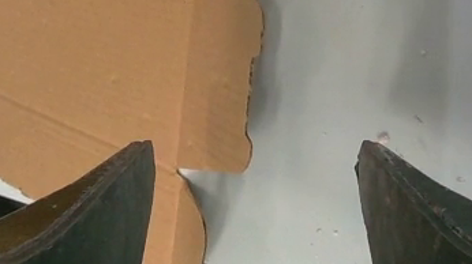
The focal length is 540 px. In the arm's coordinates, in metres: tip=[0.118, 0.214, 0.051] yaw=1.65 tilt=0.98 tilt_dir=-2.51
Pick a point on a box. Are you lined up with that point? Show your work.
Box: at (94, 34)
Where the gripper would land if lowered vertically: (321, 137)
Gap right in the picture ≈ -0.113 m
Gap up in the picture ≈ 0.036 m
Picture right, in the arm's axes = (cos(yaw), sin(yaw)) = (cos(1.65), sin(1.65)) = (-0.079, 0.997)
Picture up, in the arm's axes = (-sin(yaw), cos(yaw)) = (-0.997, -0.079)
Move = gap right * picture right + gap up * picture up = -0.113 * (-0.079, 0.997) + 0.036 * (-0.997, -0.079) = (-0.027, -0.116) m
Goal = tip + move = (0.118, 0.214) + (-0.027, -0.116) = (0.091, 0.098) m
Distance to move = sqrt((-0.027)^2 + (-0.116)^2) = 0.119 m
Lined up (within 0.02 m)? 0.119 >= 0.02, so no
